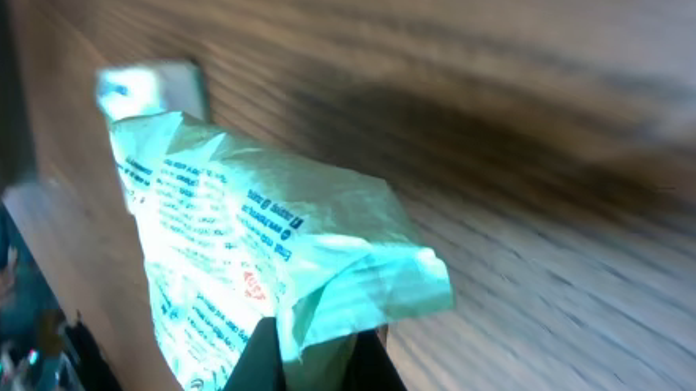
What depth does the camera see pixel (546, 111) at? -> 0.119 m
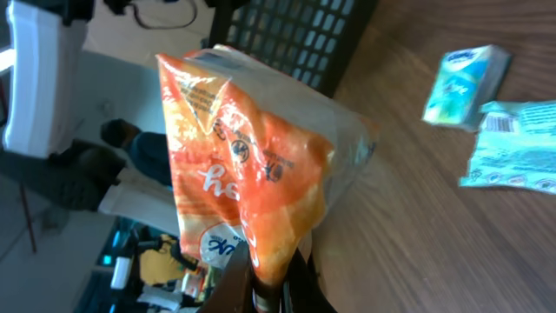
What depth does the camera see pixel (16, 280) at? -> 2.718 m
